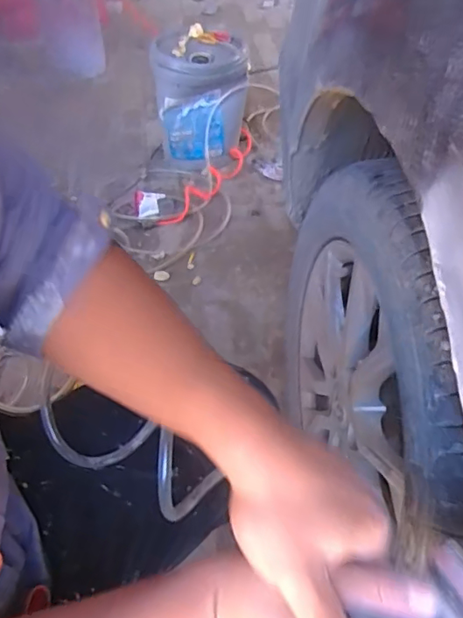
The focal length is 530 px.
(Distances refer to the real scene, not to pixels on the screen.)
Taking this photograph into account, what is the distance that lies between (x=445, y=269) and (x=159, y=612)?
27.9 cm

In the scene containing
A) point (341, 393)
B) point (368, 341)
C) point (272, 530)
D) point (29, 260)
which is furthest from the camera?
point (341, 393)

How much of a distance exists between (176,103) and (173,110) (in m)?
0.023

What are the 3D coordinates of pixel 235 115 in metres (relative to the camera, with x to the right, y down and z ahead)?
(0.013, -0.640, 1.780)

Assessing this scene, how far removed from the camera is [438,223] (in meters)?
0.346

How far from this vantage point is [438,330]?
43.6 cm

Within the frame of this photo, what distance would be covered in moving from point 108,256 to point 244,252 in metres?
1.063

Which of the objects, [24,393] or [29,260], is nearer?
[29,260]

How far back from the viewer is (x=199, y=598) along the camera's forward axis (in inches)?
12.78

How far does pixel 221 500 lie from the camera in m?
0.495

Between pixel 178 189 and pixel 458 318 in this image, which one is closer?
pixel 458 318

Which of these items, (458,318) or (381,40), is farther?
(381,40)

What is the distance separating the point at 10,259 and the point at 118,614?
0.250 metres

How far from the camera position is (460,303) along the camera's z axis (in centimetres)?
32.7

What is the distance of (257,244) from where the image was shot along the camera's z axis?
1.476 metres

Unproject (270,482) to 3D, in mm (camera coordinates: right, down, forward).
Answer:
(22, 102, 311)

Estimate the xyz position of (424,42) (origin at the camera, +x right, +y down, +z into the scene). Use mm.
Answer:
(124, -172, 356)

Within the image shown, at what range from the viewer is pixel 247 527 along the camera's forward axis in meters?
0.312

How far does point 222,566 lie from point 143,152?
1806mm

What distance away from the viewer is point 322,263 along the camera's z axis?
0.766 meters

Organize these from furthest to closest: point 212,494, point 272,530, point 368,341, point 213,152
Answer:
point 213,152
point 368,341
point 212,494
point 272,530

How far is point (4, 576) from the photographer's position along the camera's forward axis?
401 millimetres

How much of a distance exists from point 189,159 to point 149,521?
1401mm
